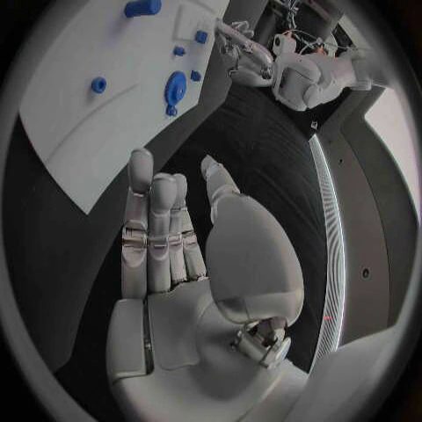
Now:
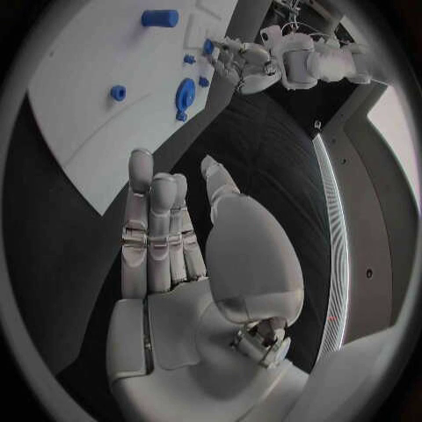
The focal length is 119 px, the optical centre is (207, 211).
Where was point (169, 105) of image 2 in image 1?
[158, 99]
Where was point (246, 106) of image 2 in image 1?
[243, 106]
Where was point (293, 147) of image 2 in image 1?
[289, 147]
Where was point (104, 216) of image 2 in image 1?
[89, 216]
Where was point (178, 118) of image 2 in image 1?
[168, 113]
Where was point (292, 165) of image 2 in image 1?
[288, 165]
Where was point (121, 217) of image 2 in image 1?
[109, 217]
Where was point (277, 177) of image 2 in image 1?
[273, 176]
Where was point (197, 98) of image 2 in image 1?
[188, 93]
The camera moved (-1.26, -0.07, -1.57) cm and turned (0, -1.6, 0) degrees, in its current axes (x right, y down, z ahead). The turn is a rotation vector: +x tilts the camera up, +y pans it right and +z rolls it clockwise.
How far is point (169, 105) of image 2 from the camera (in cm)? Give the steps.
Same point in image 1: (158, 99)
Lens distortion: too large to triangulate
Depth ≈ 18.7 cm
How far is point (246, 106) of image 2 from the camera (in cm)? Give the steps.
Same point in image 1: (243, 106)
Lens distortion: too large to triangulate
Depth ≈ 141.7 cm
